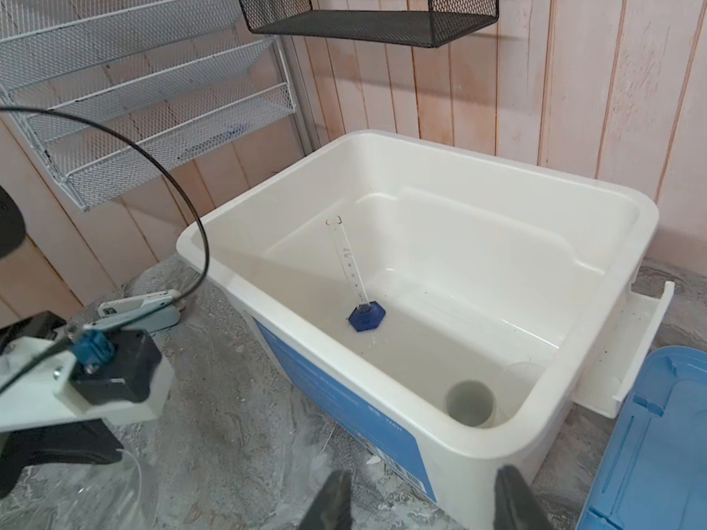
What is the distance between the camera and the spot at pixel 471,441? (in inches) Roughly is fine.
7

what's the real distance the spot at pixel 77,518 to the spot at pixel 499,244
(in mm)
441

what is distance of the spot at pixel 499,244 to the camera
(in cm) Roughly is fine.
40

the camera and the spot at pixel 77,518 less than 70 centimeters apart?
Yes

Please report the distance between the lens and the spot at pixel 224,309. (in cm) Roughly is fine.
58

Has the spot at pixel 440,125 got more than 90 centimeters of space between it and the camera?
No

